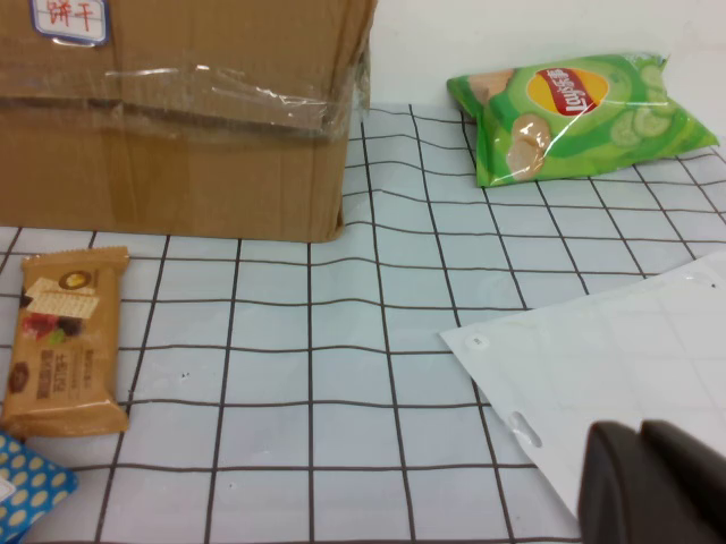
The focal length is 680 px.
<question>Locate a green chips bag and estimate the distance from the camera (centimeters). Write "missing" for anything that's not in the picture.</question>
<answer>column 579, row 113, 51.2 cm</answer>
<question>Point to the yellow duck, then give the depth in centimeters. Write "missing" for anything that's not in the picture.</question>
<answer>missing</answer>
